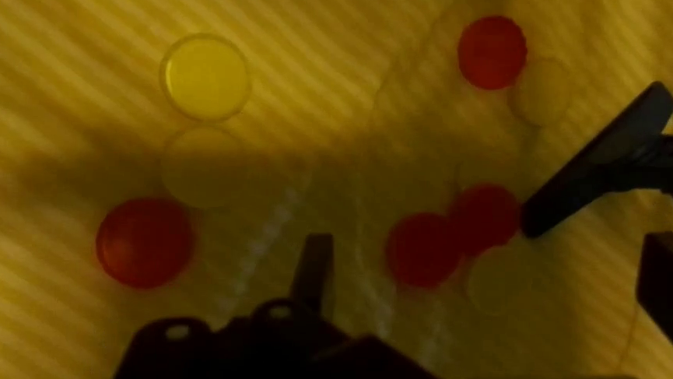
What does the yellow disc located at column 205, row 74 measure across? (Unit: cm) 3.0 cm.
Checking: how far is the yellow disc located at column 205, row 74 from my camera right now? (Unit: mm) 210 mm.
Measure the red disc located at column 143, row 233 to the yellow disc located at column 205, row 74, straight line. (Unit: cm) 6.2 cm.
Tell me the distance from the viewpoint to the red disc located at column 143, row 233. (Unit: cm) 20.6 cm.
